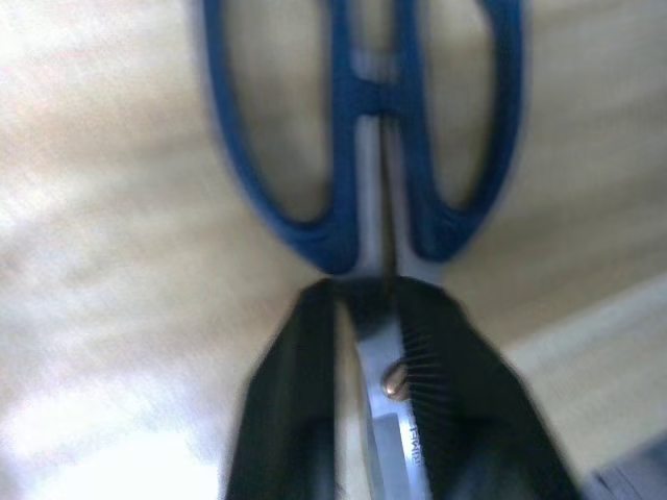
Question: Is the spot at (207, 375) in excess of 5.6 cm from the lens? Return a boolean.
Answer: true

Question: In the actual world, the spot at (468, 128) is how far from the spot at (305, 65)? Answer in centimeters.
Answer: 4.6 cm

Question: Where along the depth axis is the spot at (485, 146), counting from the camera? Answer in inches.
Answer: 4.3 in

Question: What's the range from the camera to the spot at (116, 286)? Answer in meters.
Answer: 0.096 m

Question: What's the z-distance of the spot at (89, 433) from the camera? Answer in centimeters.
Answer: 10.0 cm

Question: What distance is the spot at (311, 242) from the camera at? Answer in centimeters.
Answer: 9.5 cm

